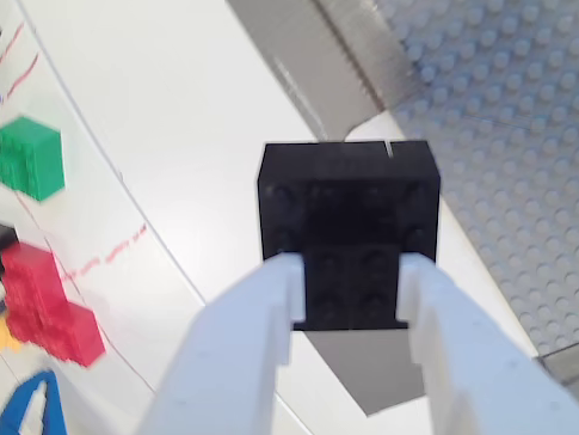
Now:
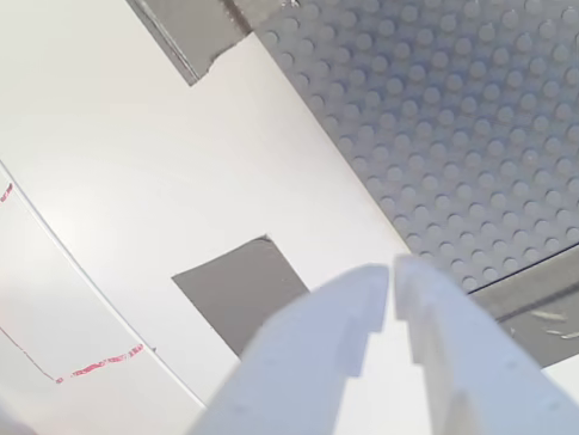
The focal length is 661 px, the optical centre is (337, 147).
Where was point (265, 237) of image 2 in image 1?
hidden
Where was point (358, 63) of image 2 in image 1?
[479, 144]
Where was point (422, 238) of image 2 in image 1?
[523, 301]
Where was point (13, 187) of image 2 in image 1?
[147, 227]
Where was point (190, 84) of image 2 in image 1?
hidden
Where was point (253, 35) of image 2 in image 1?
[387, 112]
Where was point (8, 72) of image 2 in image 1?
[150, 123]
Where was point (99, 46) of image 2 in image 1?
[242, 109]
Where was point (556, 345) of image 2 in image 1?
out of view
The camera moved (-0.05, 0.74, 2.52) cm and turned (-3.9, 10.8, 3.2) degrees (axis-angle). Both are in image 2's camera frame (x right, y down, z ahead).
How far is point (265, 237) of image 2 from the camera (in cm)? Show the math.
In image 1: hidden, so can't triangulate
Depth ≈ 23.2 cm
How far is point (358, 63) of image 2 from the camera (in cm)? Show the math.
In image 1: (479, 144)
Lens distortion: small
With the camera's turn undone = (479, 144) rotated by (3.9, -10.8, -3.2) degrees = (351, 95)
Shift in y = 95 - 63 = 32 px
Pixels from centre = 95 - 147 = -52 px
Depth = (focal length × move down - pixels from centre × move ahead) / shift = (661 × 0.74 - (-52) × 2.52) / 32 = (489.14 - (-131.04)) / 32 = 620.18 / 32 = 19.4 cm
